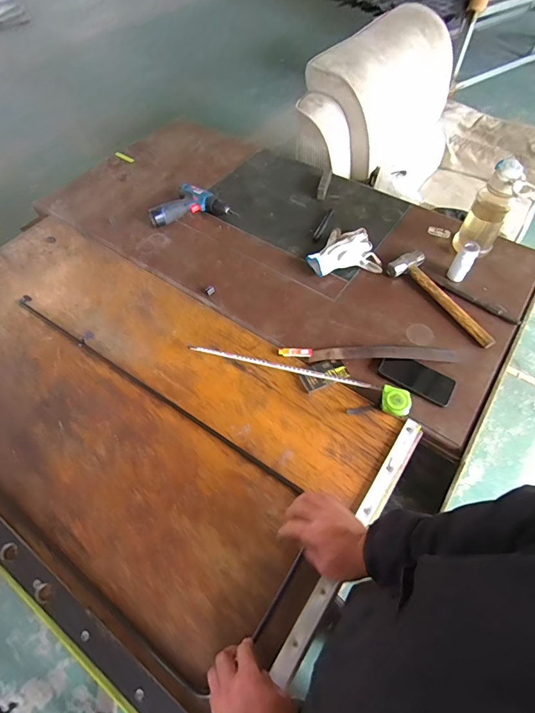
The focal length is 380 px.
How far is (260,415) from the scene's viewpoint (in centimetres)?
79.8

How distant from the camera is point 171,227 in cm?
112.0

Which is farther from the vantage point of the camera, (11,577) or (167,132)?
(167,132)

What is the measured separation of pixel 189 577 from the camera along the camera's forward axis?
2.112 ft

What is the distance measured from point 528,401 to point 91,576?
172.0 centimetres

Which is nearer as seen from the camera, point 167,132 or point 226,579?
point 226,579

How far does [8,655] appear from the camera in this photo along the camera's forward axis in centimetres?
119.1

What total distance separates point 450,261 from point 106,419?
0.96 metres

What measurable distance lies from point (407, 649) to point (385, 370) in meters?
0.59

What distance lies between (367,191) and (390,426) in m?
0.80

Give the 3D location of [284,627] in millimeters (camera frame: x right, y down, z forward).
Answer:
(27, 427, 602)

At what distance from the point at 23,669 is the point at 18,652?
48mm

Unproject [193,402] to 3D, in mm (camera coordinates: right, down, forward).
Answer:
(-158, 99, 814)

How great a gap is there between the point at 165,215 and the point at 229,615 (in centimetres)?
98.0

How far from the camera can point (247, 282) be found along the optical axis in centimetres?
98.6

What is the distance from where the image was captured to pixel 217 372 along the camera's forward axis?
0.85 meters

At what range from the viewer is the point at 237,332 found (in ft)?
2.99

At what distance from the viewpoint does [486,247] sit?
3.385 feet

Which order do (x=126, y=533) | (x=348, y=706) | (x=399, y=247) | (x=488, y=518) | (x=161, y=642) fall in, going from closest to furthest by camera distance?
(x=348, y=706), (x=488, y=518), (x=161, y=642), (x=126, y=533), (x=399, y=247)

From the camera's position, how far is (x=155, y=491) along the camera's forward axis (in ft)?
2.36

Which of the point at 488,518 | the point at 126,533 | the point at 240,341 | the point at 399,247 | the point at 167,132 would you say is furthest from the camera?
the point at 167,132

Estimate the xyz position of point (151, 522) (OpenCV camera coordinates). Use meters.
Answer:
(-0.211, 0.300, 0.693)

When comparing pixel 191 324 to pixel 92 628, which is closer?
pixel 92 628
